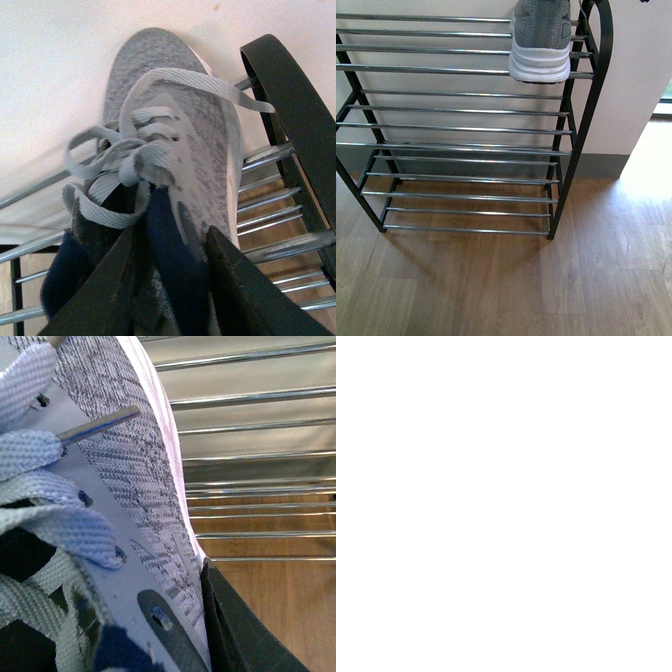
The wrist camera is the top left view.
**Give me the range from the camera to the navy collar at (162, 230). I need it in centimetres.**
8.1

**how far left right up down to get on the navy collar at (162, 230)
I need it in centimetres. Count right and down as positive.**
(-0.4, -1.4)

